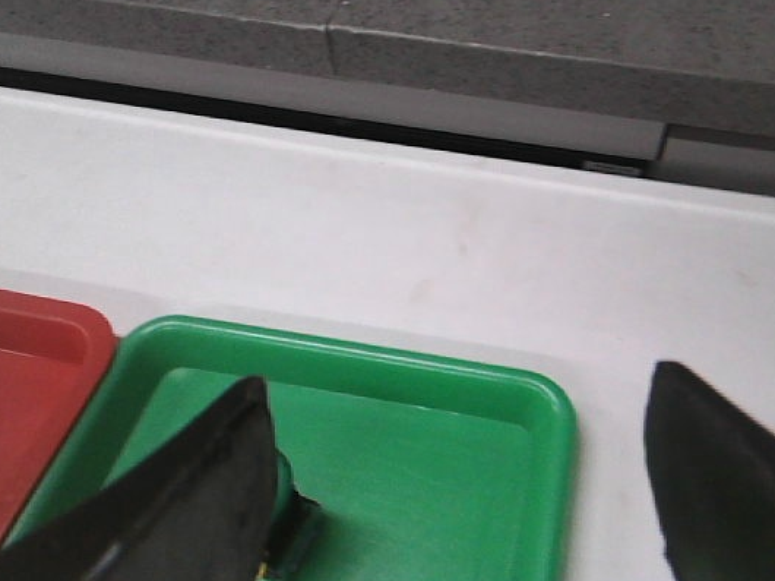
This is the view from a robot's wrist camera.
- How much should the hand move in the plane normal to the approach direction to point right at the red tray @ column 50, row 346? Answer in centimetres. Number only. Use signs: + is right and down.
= [-23.4, 13.7]
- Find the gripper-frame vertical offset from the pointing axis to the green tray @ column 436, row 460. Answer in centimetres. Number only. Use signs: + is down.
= 17.4
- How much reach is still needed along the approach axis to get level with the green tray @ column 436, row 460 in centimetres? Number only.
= 21.1
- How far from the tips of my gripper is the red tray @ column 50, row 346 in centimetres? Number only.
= 37.9
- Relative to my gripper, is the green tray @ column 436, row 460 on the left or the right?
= left
